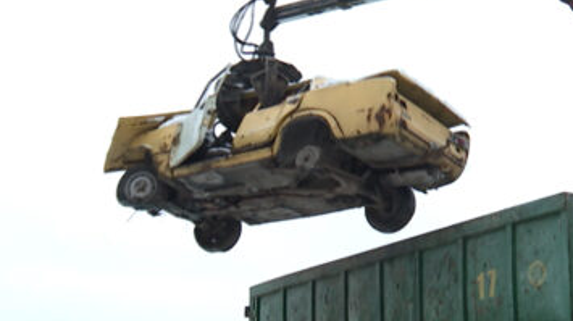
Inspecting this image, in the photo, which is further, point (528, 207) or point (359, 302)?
point (359, 302)

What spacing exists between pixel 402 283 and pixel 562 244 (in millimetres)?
2091

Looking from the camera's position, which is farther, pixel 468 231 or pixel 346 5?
pixel 346 5

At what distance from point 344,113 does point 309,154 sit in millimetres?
439

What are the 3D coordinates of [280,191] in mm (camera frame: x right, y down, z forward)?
(-57, 279, 9234)

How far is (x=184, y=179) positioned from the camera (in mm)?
9396

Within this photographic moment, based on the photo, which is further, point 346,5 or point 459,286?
point 346,5

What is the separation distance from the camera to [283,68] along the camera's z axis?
385 inches

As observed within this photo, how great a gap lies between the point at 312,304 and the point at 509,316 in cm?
305

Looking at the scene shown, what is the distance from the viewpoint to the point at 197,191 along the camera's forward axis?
31.1 feet

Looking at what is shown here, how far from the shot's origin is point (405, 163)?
8768 mm

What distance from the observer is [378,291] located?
9330mm

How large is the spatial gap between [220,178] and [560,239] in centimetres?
322

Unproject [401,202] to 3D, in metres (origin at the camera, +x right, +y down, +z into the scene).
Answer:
(1.06, 0.39, 9.34)

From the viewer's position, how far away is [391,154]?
8.48m

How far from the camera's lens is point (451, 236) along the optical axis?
8.53 meters

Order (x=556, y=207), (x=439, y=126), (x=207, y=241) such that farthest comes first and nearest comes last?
(x=207, y=241)
(x=439, y=126)
(x=556, y=207)

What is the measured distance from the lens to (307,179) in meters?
8.93

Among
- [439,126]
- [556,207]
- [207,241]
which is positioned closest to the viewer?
[556,207]

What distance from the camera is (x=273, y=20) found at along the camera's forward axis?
1026 cm

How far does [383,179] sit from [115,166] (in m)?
2.70

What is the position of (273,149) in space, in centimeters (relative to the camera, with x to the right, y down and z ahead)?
(-11, -9, 869)

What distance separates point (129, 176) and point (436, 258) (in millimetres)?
3104
